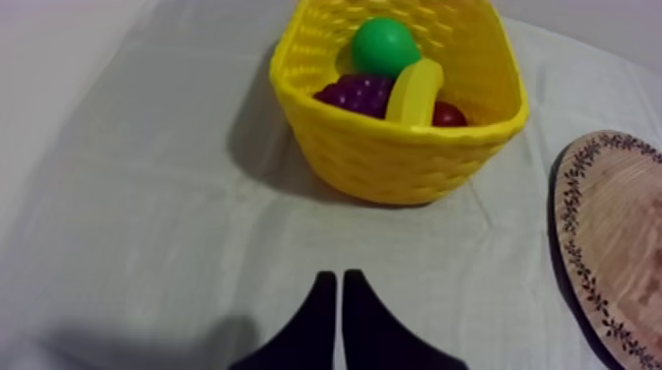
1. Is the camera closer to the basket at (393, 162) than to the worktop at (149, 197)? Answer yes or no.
Yes
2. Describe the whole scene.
A yellow woven-look basket holding toy-like fruit in green, purple, yellow and red sits on a pale cloth-like surface. To the right is part of a wooden item with a dark leafy pattern around its rim. The dark tips of a gripper point in from the bottom edge.
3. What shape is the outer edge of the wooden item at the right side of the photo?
Its visible edge is curved, like part of a circle or oval.
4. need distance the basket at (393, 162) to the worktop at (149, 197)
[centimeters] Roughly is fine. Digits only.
21
